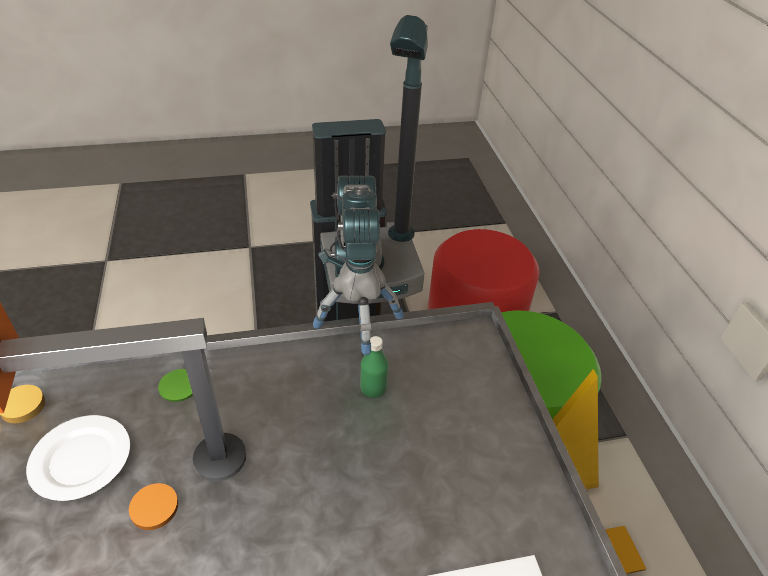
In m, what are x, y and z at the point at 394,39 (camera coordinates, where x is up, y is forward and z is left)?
(0.623, 1.553, -0.026)

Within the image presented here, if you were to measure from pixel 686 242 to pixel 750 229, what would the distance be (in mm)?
333

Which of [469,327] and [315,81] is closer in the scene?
[469,327]

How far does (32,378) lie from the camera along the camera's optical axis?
1585mm

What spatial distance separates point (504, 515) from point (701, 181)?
1.58m

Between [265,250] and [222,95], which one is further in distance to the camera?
[222,95]

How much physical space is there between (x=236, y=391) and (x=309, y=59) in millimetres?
2978

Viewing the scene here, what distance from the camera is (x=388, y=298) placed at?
4.510ft

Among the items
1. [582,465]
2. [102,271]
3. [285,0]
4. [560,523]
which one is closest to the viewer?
[560,523]

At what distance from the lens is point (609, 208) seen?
2.93 meters

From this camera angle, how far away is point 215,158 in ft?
13.21

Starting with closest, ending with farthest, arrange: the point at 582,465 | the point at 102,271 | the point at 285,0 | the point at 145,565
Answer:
1. the point at 145,565
2. the point at 582,465
3. the point at 102,271
4. the point at 285,0

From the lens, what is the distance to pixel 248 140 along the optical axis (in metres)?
4.21

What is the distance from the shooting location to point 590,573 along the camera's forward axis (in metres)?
1.28

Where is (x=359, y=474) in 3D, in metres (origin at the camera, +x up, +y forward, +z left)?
(-0.428, 1.423, 0.056)

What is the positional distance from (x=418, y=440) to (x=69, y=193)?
10.032 ft

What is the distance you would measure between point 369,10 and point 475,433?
3.16 m

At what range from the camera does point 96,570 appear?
1243 mm

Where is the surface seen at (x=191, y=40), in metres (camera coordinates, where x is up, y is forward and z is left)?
(1.508, 3.772, 1.173)

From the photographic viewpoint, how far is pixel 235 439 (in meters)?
1.46

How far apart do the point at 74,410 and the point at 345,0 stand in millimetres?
3115

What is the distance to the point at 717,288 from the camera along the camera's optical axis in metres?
2.28

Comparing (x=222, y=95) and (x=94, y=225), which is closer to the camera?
(x=94, y=225)
